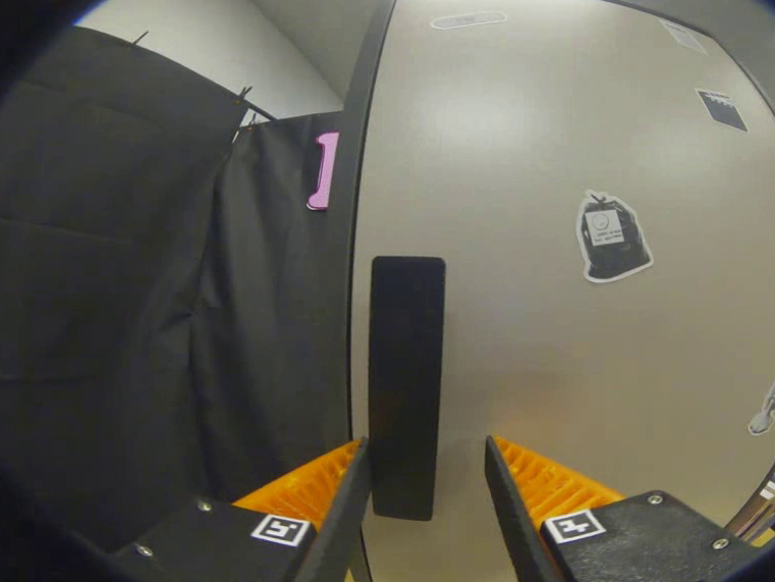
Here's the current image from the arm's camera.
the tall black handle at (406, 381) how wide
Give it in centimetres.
3.0 centimetres.
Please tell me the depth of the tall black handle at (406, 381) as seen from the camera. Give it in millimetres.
130 millimetres.
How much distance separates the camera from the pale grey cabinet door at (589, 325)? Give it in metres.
0.150 metres.
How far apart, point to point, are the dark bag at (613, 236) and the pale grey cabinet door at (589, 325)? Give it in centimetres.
5.4 centimetres.
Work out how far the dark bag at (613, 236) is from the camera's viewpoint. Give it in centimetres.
15.1 centimetres.
